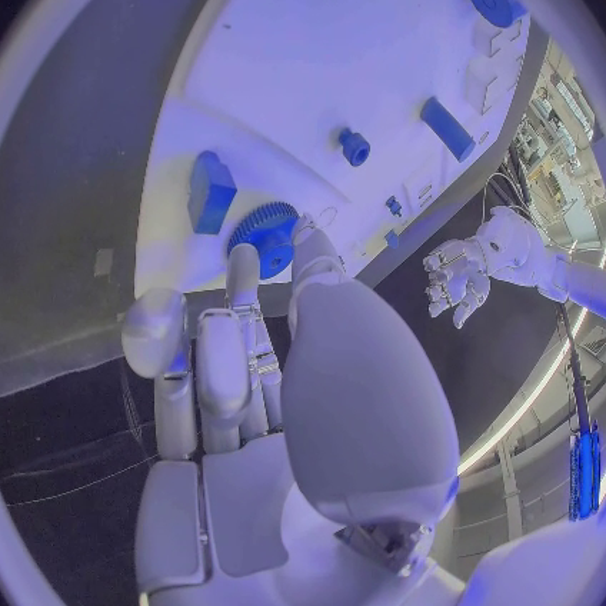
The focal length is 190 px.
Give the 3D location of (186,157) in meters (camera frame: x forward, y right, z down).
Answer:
(0.067, -0.051, -0.052)

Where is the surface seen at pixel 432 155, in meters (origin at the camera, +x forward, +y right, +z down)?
(0.159, 0.139, -0.130)

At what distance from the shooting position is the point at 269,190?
11.1 centimetres

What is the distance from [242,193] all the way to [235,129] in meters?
0.035

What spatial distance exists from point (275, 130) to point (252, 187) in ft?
0.116

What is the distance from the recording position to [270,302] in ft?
0.907

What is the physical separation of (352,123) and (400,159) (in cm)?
8.3

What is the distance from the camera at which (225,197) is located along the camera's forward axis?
68mm

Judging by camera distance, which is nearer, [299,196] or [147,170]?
[147,170]

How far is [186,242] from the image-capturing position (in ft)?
0.346

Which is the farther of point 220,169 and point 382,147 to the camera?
point 382,147

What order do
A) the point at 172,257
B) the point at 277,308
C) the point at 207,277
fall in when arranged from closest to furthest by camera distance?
the point at 172,257, the point at 207,277, the point at 277,308

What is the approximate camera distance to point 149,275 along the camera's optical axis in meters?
0.104

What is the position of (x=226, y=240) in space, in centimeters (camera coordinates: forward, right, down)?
(12.5, -5.3, -3.5)

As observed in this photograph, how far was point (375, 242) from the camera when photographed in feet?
0.997

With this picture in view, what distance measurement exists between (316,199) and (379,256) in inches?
12.08

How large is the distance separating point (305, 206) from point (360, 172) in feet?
0.154

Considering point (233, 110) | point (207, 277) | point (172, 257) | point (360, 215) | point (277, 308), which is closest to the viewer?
point (233, 110)

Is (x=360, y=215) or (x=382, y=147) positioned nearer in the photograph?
(x=382, y=147)

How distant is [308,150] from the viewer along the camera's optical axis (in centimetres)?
9.0

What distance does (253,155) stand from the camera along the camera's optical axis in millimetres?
85

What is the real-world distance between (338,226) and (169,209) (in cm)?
15.8

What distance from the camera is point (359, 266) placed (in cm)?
37.1
